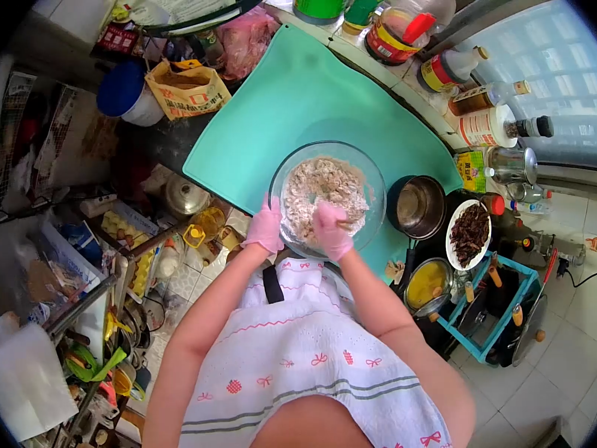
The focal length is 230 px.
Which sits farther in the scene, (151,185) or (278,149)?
(151,185)

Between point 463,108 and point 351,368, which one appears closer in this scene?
point 351,368

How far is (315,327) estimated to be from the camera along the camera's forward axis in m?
0.268

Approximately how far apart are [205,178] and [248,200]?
133mm

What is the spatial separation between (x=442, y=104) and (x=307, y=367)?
65.4 cm

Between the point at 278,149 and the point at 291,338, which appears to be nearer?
the point at 291,338

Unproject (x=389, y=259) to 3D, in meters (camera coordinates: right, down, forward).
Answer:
(0.277, 0.107, 0.657)

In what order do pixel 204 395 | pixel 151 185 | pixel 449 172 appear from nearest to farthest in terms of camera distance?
1. pixel 204 395
2. pixel 449 172
3. pixel 151 185

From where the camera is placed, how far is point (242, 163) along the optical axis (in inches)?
22.59

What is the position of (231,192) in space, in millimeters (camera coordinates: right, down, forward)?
(-176, -85, 587)

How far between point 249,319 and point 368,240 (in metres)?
0.351

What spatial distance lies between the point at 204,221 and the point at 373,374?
1.270m

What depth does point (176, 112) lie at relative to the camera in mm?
484

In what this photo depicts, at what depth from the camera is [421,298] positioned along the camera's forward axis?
666 mm

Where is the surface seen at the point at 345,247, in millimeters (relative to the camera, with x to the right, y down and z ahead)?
(94, 47, 449)

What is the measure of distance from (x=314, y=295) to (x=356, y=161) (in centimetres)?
32.0

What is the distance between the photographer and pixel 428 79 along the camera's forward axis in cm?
40.7

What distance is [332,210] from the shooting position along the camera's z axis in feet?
1.400

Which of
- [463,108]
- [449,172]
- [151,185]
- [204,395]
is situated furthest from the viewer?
[151,185]

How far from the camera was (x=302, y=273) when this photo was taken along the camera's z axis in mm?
481

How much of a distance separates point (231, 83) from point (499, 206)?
0.896m

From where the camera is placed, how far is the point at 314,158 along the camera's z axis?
53.7cm

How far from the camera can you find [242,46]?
40.4 cm
